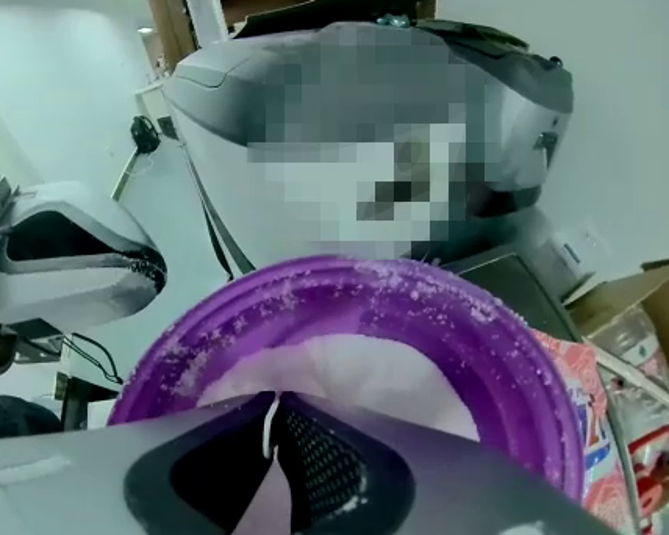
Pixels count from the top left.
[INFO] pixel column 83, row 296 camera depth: 5.6 centimeters
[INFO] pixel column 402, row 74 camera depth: 24.4 centimeters
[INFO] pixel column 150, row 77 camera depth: 264.8 centimeters
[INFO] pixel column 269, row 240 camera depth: 35.6 centimeters
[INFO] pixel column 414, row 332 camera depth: 12.1 centimeters
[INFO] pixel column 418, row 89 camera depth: 26.8 centimeters
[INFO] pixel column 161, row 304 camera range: 121.3 centimeters
